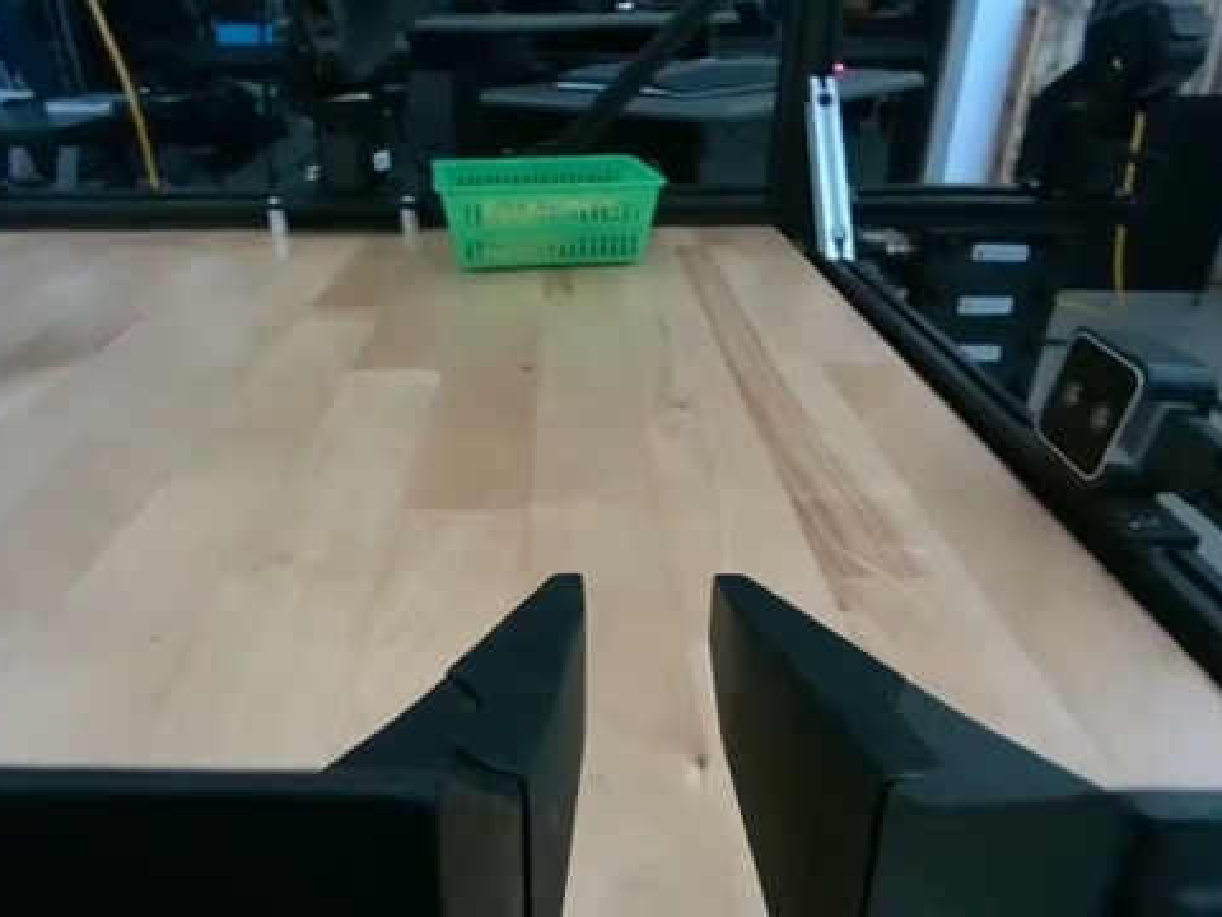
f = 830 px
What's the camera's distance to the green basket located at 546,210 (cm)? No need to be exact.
Approx. 54 centimeters
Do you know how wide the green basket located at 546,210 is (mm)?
Approx. 139 millimeters
